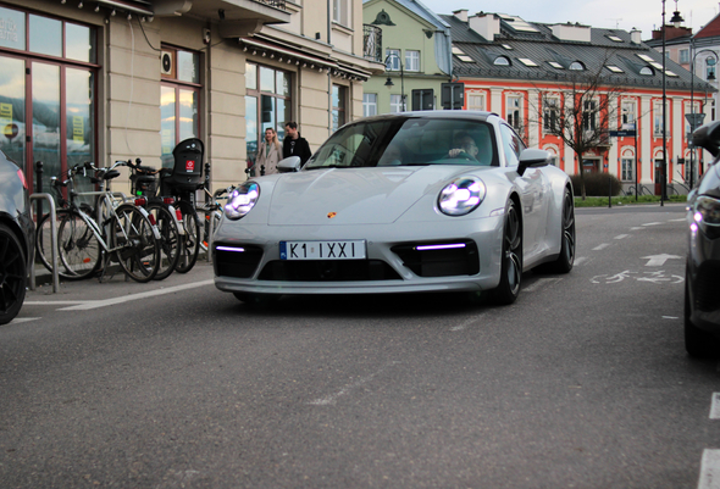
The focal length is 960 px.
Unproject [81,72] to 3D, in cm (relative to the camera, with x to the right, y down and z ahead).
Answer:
(-443, -273, 1529)

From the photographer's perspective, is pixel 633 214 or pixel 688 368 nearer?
pixel 688 368

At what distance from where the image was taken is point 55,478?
118 inches

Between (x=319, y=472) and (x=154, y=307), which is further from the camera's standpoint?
(x=154, y=307)

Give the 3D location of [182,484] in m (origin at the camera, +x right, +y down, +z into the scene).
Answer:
(-0.53, 0.72, 2.90)

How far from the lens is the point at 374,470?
299cm

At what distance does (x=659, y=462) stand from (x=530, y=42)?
67.7 meters

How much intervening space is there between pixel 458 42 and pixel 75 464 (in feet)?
205

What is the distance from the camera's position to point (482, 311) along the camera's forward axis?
6287mm

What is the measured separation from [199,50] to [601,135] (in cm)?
3847

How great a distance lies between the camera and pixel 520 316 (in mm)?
6101

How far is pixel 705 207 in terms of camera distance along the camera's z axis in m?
4.06

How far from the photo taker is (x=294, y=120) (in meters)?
22.8

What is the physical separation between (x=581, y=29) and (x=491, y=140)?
6869cm

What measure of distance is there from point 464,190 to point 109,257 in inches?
180

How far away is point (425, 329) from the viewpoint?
18.3ft

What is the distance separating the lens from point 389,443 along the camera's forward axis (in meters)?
3.28

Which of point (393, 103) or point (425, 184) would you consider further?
point (393, 103)

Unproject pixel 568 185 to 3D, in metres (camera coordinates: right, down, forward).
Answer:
(1.95, -0.55, 8.99)

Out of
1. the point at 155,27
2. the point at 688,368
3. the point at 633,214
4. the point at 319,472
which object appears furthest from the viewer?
the point at 633,214

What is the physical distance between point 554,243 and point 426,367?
13.4ft

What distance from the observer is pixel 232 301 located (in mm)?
7186

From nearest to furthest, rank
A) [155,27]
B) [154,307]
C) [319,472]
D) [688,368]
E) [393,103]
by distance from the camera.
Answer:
[319,472] → [688,368] → [154,307] → [155,27] → [393,103]
